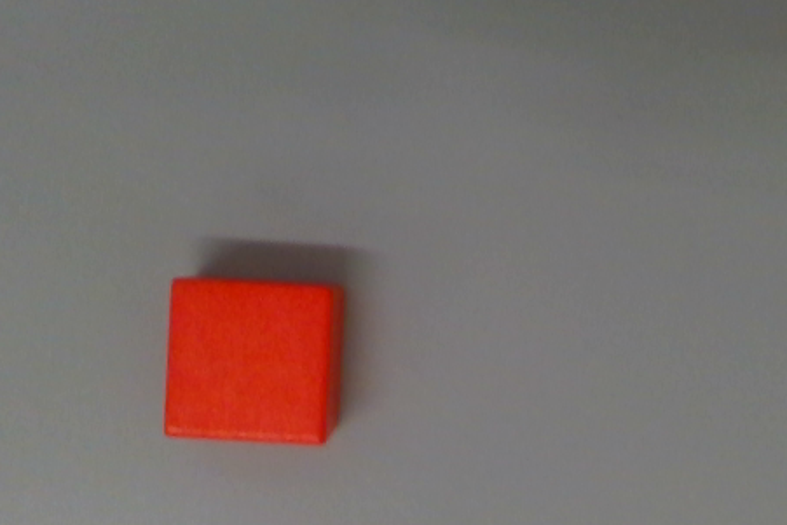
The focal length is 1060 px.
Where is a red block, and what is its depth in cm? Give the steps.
Location: (253, 370)
Opposite edges: (167, 356), (336, 365)
Size in pixels = √((336 - 167)² + (365 - 356)²) = 169 px
Physical size ≈ 4.6 cm
Distance from the camera = focal length × physical size / size in pixels = 1060 × 4.6 / 169 = 28.9 cm
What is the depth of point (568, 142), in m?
0.309
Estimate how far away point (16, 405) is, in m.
0.317
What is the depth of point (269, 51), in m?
0.312
